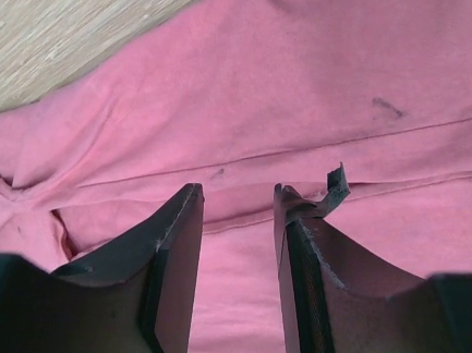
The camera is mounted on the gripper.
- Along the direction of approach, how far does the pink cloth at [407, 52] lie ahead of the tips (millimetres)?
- 87 mm.
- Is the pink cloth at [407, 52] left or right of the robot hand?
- Right.
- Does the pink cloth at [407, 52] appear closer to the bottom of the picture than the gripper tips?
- No.
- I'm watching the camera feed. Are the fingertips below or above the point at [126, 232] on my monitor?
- Above.
